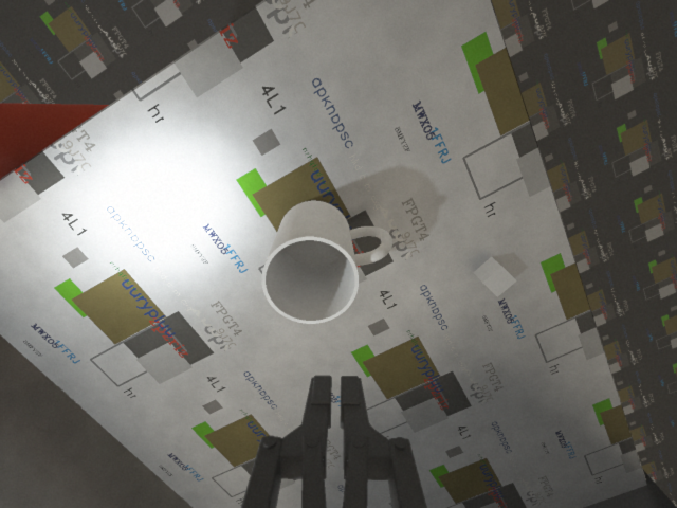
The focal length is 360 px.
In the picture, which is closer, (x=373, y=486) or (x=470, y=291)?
(x=470, y=291)

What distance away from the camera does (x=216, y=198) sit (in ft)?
1.233

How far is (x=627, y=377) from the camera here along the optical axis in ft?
5.393

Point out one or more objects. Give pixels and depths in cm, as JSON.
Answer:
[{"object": "mug", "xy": [316, 267], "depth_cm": 40.3}, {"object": "block", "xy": [494, 276], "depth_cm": 39.1}]

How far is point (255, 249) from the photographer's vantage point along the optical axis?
399mm

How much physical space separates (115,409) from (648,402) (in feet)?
7.270

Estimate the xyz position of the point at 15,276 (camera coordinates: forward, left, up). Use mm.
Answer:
(402, 362, -25)

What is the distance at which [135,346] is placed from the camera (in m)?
0.442

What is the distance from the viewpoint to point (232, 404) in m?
0.481

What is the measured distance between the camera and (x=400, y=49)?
0.329 m

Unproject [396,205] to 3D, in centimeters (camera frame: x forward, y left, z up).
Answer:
(38.5, -6.2, 5.2)

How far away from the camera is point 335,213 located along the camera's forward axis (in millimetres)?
362

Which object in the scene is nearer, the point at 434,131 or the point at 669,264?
the point at 434,131

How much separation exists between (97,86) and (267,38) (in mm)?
1113

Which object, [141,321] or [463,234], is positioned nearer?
[463,234]

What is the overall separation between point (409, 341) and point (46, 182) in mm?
437

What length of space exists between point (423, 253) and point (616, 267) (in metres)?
1.437

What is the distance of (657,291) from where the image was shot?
1477 mm
